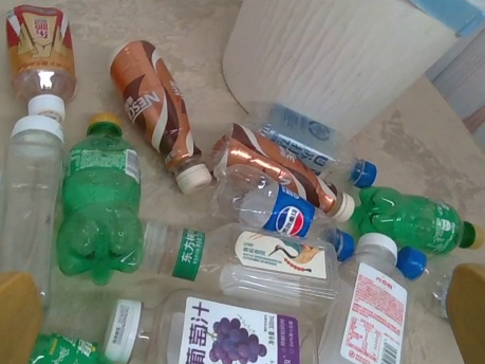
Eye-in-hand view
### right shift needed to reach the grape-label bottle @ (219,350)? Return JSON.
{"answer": false}

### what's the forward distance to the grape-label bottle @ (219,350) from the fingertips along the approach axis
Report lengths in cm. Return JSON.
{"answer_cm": 12.4}

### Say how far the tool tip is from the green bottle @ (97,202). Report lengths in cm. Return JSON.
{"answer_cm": 23.4}

